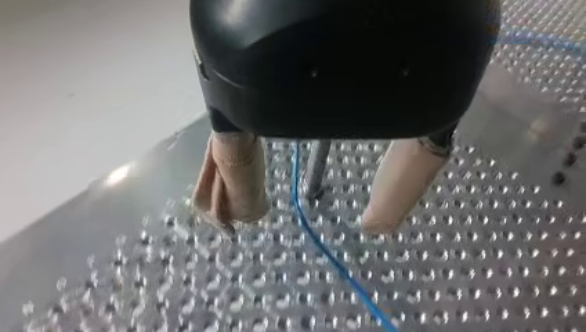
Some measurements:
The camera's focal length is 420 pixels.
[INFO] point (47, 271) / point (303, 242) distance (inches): 6
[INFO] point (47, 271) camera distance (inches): 10
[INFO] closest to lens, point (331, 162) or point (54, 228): point (54, 228)
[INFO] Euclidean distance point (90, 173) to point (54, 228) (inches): 2
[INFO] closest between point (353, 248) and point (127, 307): point (127, 307)
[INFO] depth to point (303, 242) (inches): 11
